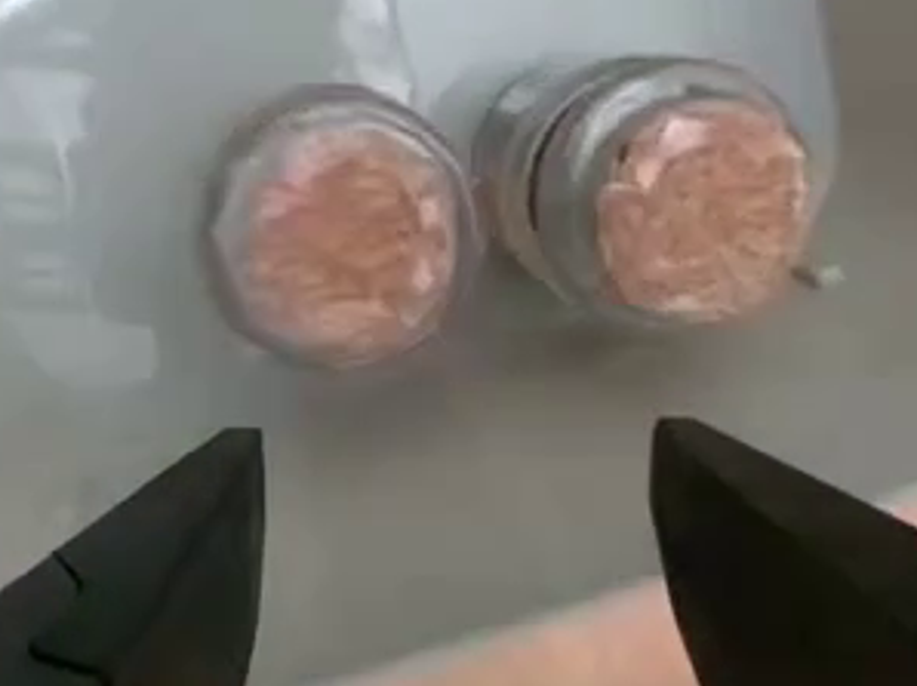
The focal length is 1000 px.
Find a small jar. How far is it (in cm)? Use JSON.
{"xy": [644, 173], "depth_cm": 13.0}
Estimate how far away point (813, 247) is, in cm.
17.7
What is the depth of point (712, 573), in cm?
8.6
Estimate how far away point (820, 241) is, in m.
0.178
